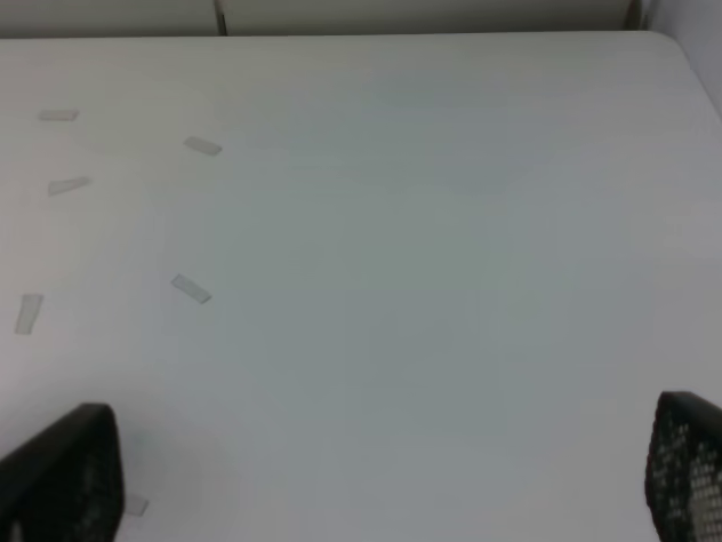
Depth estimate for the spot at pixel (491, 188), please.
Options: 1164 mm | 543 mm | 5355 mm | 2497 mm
543 mm
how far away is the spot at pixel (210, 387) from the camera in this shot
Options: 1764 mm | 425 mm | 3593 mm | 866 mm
425 mm
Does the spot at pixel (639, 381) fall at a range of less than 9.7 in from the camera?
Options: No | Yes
No
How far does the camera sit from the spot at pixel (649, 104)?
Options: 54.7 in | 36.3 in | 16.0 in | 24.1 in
24.1 in
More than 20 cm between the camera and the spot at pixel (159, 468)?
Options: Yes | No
Yes
